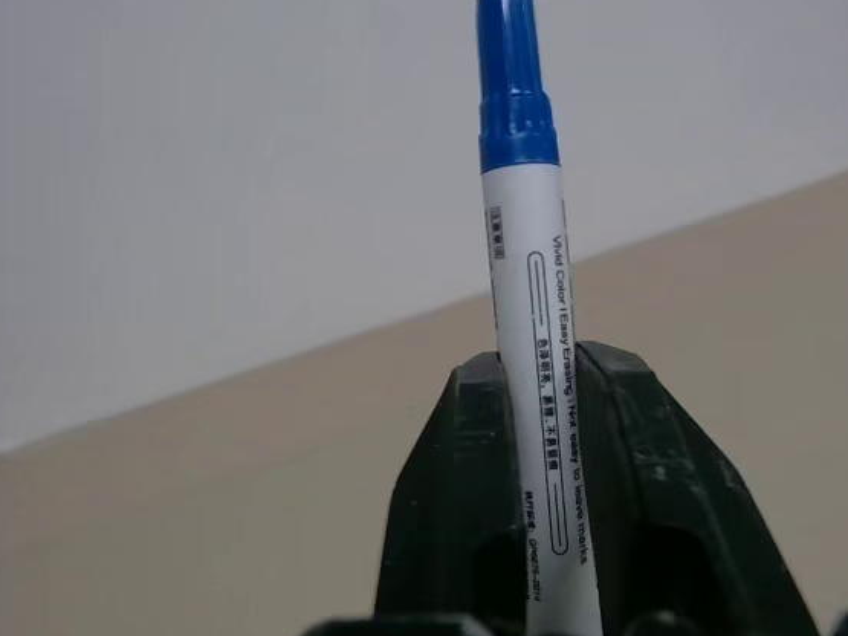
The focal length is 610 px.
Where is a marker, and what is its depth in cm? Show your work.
Position in the image: (517, 144)
Endpoints: (495, 320), (572, 312)
Span in the image = √((572 − 495)² + (320 − 312)²) = 77 px
Real span ≈ 1.2 cm
Depth = focal length × real span ÷ span in the image = 610 × 1.2 ÷ 77 = 9.5 cm
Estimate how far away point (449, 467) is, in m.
0.07
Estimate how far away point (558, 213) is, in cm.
9.7
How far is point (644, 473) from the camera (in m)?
0.07
